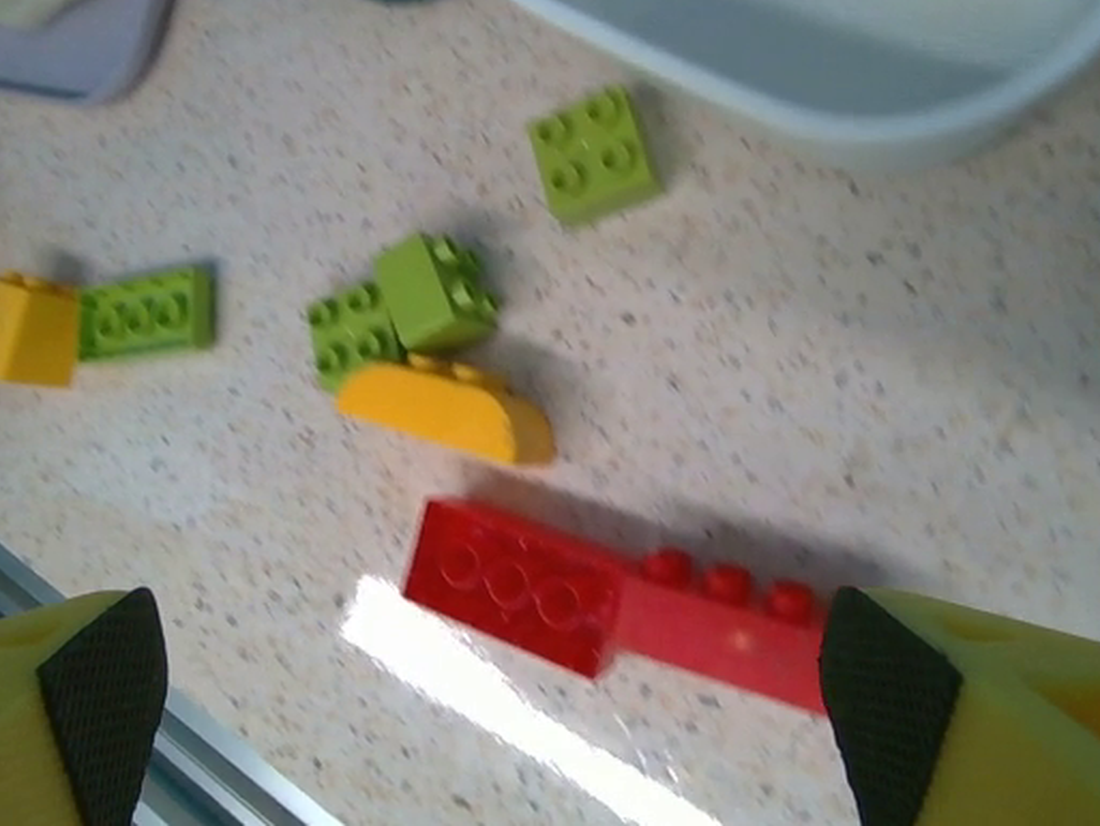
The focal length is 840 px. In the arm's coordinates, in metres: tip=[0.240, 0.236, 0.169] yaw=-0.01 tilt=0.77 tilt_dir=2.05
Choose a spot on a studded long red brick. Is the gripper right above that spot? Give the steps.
Studded long red brick: at (627, 593)
Going straight down, the gripper lands at: (729, 542)
Error right in the picture ≈ -0.022 m
Error up in the picture ≈ -0.011 m
Picture right, in the arm's axes = (cos(yaw), sin(yaw)) = (cos(-0.01), sin(-0.01)) = (1.000, -0.010)
Picture up, in the arm's axes = (-sin(yaw), cos(yaw)) = (0.010, 1.000)
Move = error right * picture right + error up * picture up = -0.022 * (1.000, -0.010) + (-0.011) * (0.010, 1.000) = (-0.022, -0.011) m
New position = tip + move = (0.240, 0.236) + (-0.022, -0.011) = (0.218, 0.225) m
Length of the move = sqrt((-0.022)^2 + (-0.011)^2) = 0.025 m
Lined up (within 0.02 m)? 0.025 >= 0.02, so no
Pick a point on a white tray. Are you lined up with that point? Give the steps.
White tray: at (736, 41)
Going straight down, the gripper lands at: (729, 542)
Error right in the picture ≈ 0.014 m
Error up in the picture ≈ 0.146 m
Picture right, in the arm's axes = (cos(yaw), sin(yaw)) = (cos(-0.01), sin(-0.01)) = (1.000, -0.010)
Picture up, in the arm's axes = (-sin(yaw), cos(yaw)) = (0.010, 1.000)
Move = error right * picture right + error up * picture up = 0.014 * (1.000, -0.010) + 0.146 * (0.010, 1.000) = (0.015, 0.146) m
New position = tip + move = (0.240, 0.236) + (0.015, 0.146) = (0.255, 0.382) m
Length of the move = sqrt(0.015^2 + 0.146^2) = 0.147 m
Lined up (within 0.02 m)? 0.147 >= 0.02, so no
